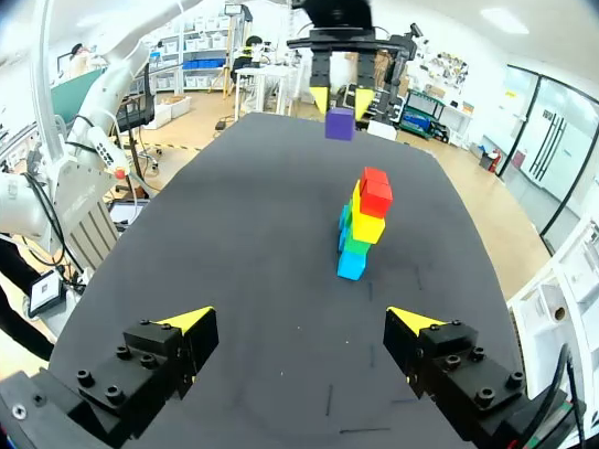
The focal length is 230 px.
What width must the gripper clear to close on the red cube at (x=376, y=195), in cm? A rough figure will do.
about 4 centimeters
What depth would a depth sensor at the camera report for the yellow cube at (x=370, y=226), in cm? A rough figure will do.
about 26 centimeters
